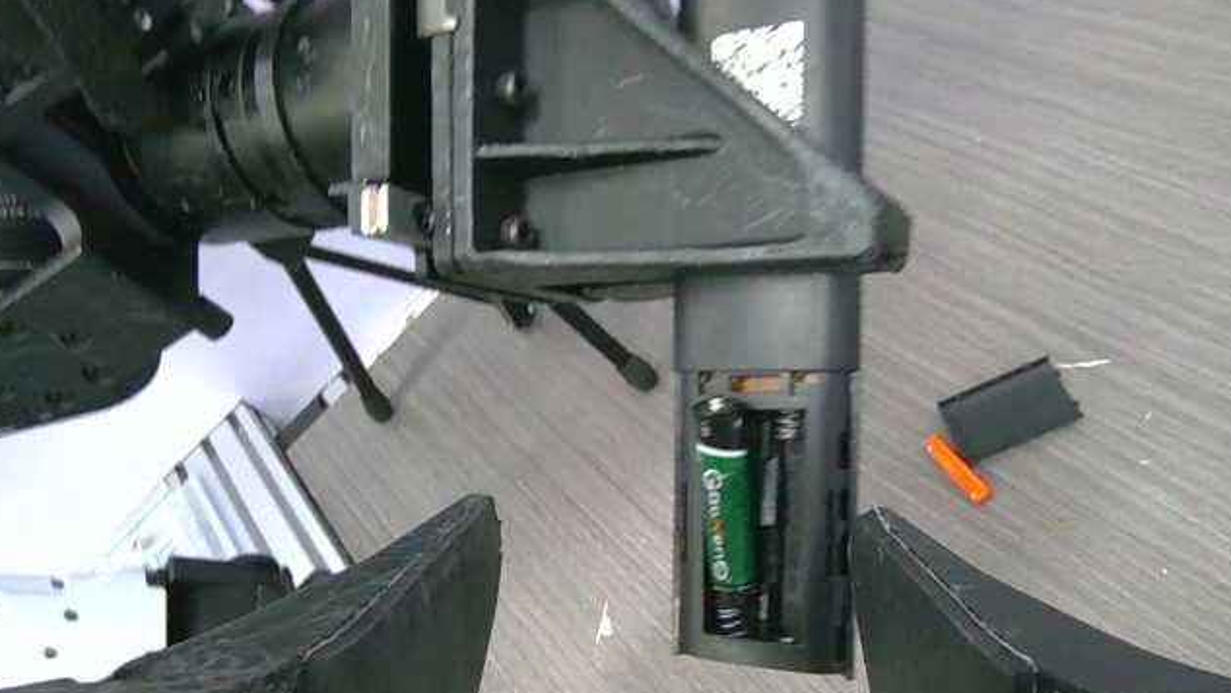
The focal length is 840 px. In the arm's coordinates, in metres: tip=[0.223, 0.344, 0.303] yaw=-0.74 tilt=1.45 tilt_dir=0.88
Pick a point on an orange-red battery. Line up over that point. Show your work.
Orange-red battery: at (956, 470)
Going straight down, the gripper lands at: (720, 571)
Offset right in the image ≈ 0.033 m
Offset up in the image ≈ 0.144 m
Image right, in the arm's axes = (cos(yaw), sin(yaw)) = (cos(-0.74), sin(-0.74)) = (0.738, -0.674)
Image up, in the arm's axes = (-sin(yaw), cos(yaw)) = (0.674, 0.738)
Move = offset right × image right + offset up × image up = 0.033 × (0.738, -0.674) + 0.144 × (0.674, 0.738) = (0.121, 0.084) m
Goal = tip + move = (0.223, 0.344) + (0.121, 0.084) = (0.344, 0.428) m
Distance to move = √(0.121² + 0.084²) = 0.147 m
Lined up already (within 0.02 m)? 0.147 ≥ 0.02, so no
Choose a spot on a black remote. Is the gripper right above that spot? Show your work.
Black remote: at (769, 350)
Going straight down, the gripper lands at: (720, 571)
Offset right in the image ≈ 0.019 m
Offset up in the image ≈ 0.035 m
Image right, in the arm's axes = (cos(yaw), sin(yaw)) = (cos(-0.74), sin(-0.74)) = (0.738, -0.674)
Image up, in the arm's axes = (-sin(yaw), cos(yaw)) = (0.674, 0.738)
Move = offset right × image right + offset up × image up = 0.019 × (0.738, -0.674) + 0.035 × (0.674, 0.738) = (0.038, 0.013) m
Goal = tip + move = (0.223, 0.344) + (0.038, 0.013) = (0.261, 0.357) m
Distance to move = √(0.038² + 0.013²) = 0.040 m
Lined up (within 0.02 m)? 0.040 ≥ 0.02, so no
